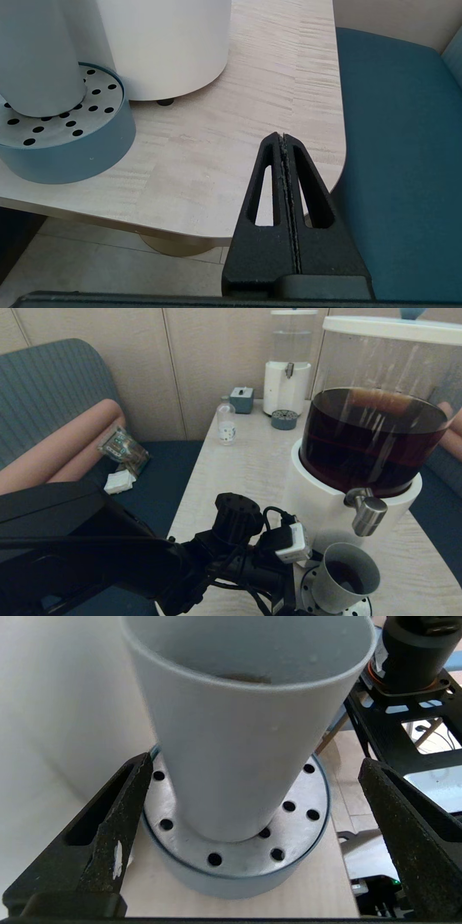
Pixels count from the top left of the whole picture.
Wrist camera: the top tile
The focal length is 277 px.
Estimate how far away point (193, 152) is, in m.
0.27
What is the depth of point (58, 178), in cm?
23.2
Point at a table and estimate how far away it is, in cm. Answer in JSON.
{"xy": [220, 141], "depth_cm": 28.9}
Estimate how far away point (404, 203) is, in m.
0.55
